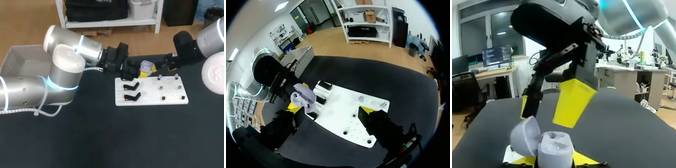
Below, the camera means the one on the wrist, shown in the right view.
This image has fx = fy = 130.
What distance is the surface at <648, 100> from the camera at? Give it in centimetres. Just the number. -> 163.7
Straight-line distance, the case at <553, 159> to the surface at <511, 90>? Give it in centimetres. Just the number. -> 217.8
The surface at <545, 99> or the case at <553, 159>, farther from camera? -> surface at <545, 99>
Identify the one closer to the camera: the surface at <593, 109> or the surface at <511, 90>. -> surface at <593, 109>
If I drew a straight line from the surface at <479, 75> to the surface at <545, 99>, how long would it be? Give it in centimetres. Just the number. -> 182.7
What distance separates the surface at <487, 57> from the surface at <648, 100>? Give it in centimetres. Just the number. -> 278.5
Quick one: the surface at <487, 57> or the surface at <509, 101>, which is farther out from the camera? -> surface at <487, 57>
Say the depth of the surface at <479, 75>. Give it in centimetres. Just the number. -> 185.2
